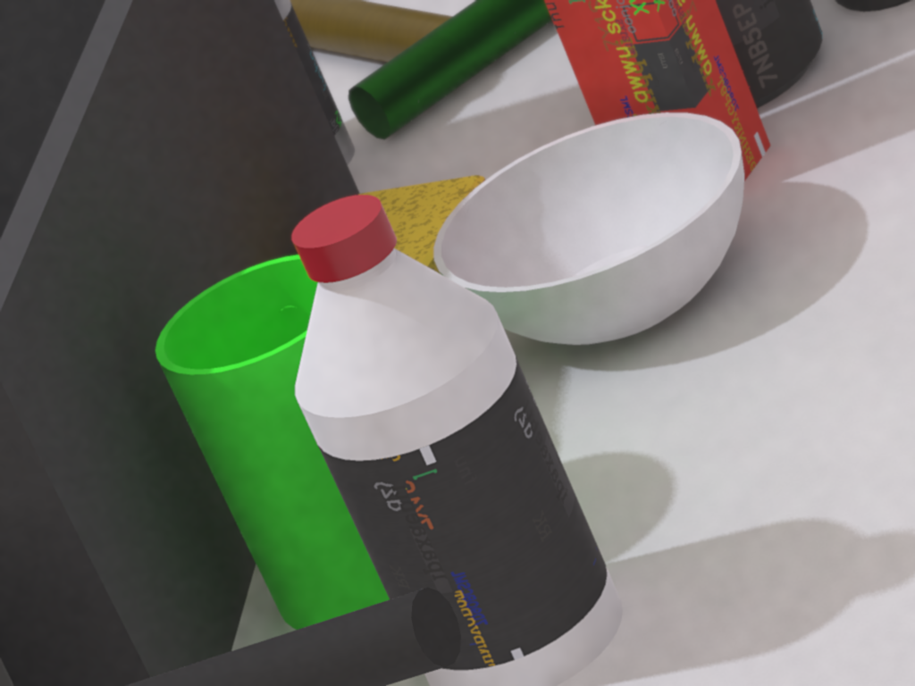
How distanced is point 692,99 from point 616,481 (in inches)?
7.58

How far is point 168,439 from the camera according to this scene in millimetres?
1321

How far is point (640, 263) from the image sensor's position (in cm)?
136.3

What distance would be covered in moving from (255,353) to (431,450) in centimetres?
15.8

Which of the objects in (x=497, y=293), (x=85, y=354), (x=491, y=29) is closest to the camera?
(x=85, y=354)

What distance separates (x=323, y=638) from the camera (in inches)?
40.44

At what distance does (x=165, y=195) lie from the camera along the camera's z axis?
138.2 cm

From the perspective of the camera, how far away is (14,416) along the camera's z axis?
120.2cm

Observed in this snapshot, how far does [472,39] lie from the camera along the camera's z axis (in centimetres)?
165.2

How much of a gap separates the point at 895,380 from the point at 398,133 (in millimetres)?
390

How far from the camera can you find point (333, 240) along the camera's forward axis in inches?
46.25

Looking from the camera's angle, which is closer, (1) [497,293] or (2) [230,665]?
(2) [230,665]

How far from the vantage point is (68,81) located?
5.186ft

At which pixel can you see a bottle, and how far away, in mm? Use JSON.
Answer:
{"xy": [446, 455], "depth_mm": 1188}

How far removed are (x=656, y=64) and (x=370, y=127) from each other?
0.745 feet

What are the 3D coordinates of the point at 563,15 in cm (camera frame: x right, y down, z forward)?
(4.0, -12.5, 145.8)

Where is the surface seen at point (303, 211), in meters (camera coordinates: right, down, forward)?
(-0.061, -0.053, 1.528)

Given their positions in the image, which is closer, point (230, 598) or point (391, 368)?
point (391, 368)
